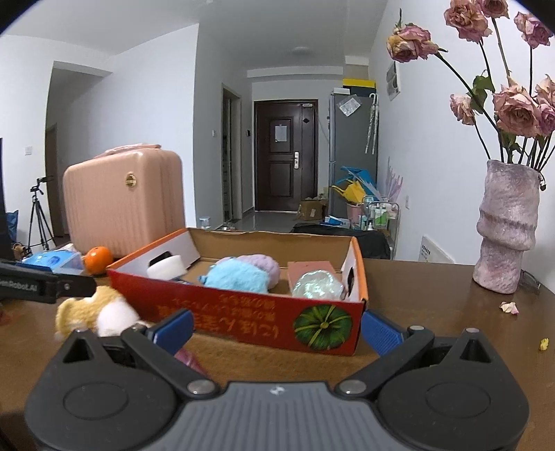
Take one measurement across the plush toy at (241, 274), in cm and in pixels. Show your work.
Real size: about 8.1 cm
Endpoints: (209, 271), (269, 278)
Size in the image = sqrt((269 - 209)^2 + (278 - 271)^2) = 60 px
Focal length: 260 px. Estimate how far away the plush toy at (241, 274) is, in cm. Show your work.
Distance from the camera = focal length * real size / size in the image = 260 * 8.1 / 60 = 35.1 cm
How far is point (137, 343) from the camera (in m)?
0.073
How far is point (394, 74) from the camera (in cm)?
159.9
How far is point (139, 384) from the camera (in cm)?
5.1
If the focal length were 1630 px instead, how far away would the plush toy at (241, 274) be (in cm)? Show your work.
Distance from the camera = focal length * real size / size in the image = 1630 * 8.1 / 60 = 220.1 cm
